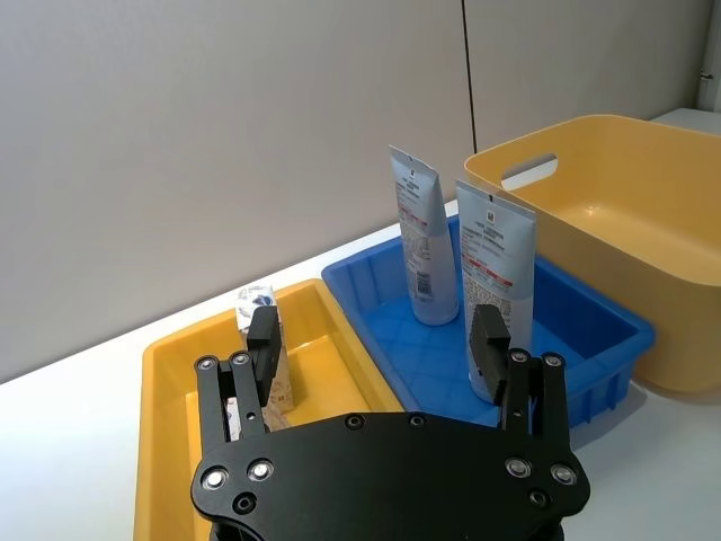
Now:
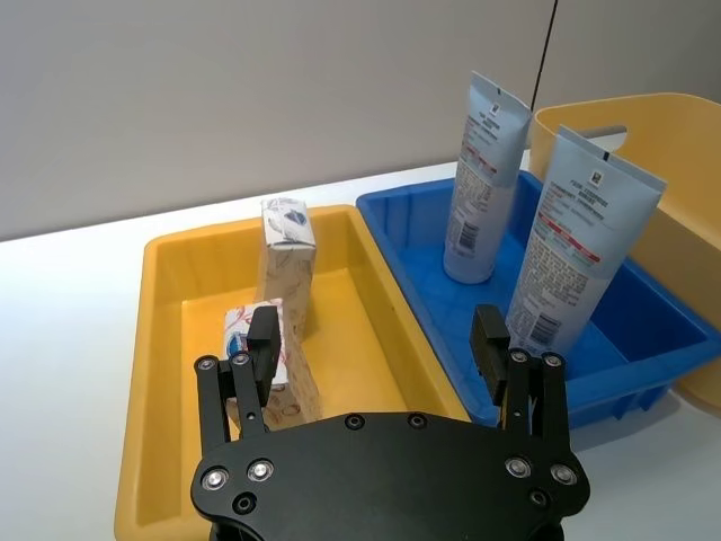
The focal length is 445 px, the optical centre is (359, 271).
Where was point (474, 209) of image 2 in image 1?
[421, 259]
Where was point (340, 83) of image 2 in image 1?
[292, 175]
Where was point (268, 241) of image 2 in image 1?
[239, 327]
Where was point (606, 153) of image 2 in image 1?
[490, 196]
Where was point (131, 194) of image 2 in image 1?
[129, 308]
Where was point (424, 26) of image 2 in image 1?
[352, 112]
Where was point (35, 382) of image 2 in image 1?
[60, 497]
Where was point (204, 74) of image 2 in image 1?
[173, 195]
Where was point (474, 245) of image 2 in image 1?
[431, 289]
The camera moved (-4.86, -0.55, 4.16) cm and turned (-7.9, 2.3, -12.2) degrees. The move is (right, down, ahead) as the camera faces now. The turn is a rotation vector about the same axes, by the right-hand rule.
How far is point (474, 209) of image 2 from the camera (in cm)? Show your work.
Match in image 1: (421, 259)
Lens distortion: small
Corrected for the turn = (421, 259) rotated by (7.9, -2.3, 12.2) degrees = (411, 209)
Disparity in x = 411 - 474 = -63 px
Pixels from centre = 411 - 359 = 52 px
Depth = (focal length × move right - pixels from centre × move ahead) / disparity = (445 × (-4.86) - 52 × 4.16) / (-63) = (-2162.7 - 216.32) / (-63) = -2379.02 / (-63) = 37.8 cm
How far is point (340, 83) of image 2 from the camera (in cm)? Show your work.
Match in image 1: (292, 175)
Lens distortion: small
Corrected for the turn = (292, 175) rotated by (7.9, -2.3, 12.2) degrees = (300, 93)
Disparity in x = 300 - 340 = -40 px
Pixels from centre = 300 - 359 = -59 px
Depth = (focal length × move right - pixels from centre × move ahead) / disparity = (445 × (-4.86) - (-59) × 4.16) / (-40) = (-2162.7 - (-245.44)) / (-40) = -1917.26 / (-40) = 47.9 cm
